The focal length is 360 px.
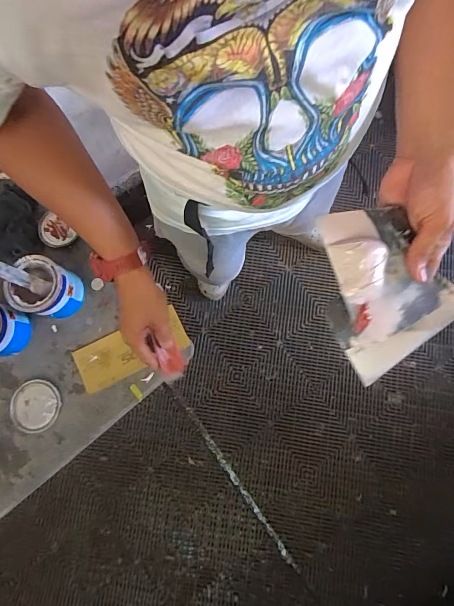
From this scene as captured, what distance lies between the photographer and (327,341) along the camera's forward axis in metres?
1.382

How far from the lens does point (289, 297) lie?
1.404 m

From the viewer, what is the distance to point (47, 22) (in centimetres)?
18.9

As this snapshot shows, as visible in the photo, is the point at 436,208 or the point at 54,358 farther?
the point at 54,358

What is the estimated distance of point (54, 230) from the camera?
78.5 cm

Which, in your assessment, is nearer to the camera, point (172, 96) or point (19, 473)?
point (172, 96)

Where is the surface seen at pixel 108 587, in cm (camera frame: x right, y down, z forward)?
(-40.1, 94.9, 127.4)

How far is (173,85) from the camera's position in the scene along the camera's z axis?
0.241m

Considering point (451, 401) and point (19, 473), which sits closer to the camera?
point (19, 473)

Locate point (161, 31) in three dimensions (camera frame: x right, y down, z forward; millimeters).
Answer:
(-38, -158, 199)

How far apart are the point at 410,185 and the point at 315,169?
0.099 metres

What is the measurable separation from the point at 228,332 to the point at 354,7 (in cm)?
121.6

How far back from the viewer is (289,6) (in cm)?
21.7

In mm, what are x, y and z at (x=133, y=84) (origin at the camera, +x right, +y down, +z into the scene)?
(-64, -149, 235)

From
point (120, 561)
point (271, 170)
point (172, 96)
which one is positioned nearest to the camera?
point (172, 96)

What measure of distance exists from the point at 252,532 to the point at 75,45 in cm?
144.7

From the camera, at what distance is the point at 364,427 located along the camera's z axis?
53.84 inches

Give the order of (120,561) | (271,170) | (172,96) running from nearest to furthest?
(172,96), (271,170), (120,561)

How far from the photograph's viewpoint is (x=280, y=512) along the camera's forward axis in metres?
1.312

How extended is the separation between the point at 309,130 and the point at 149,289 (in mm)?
278

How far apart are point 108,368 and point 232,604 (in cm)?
102.1

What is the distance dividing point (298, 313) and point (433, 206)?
1041mm

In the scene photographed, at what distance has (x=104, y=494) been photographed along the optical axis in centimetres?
131.1
